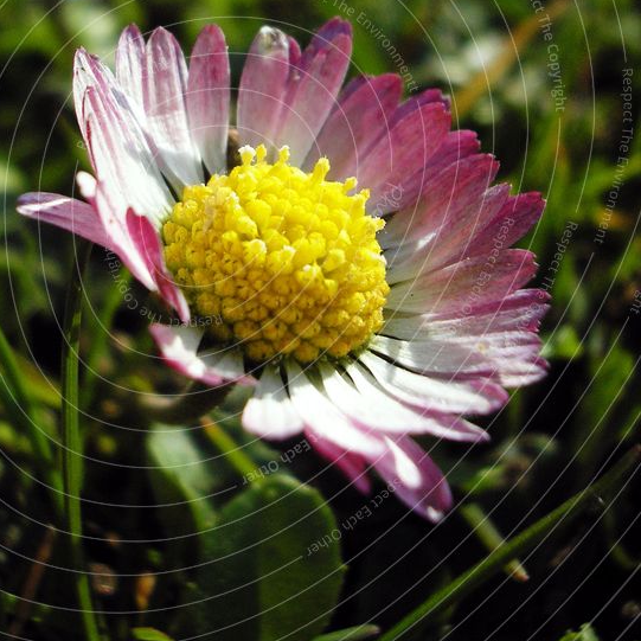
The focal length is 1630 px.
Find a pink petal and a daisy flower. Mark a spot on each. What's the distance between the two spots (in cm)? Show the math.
Pink petal: at (117, 143), depth ~ 6.3 cm
Daisy flower: at (313, 243), depth ~ 6.5 cm
Difference across the image ~ 0.9 cm
Depth difference = 6.5 - 6.3 = 0.2 cm
Distance = sqrt(difference across the image**2 + depth difference**2) = sqrt(0.9**2 + 0.2**2) = 0.9 cm
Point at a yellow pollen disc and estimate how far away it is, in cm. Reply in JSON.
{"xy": [279, 258], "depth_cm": 6.4}
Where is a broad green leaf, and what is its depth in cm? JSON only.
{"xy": [268, 572], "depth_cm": 6.8}
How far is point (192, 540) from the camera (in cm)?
7.1
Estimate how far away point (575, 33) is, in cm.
9.5
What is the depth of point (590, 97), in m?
0.09
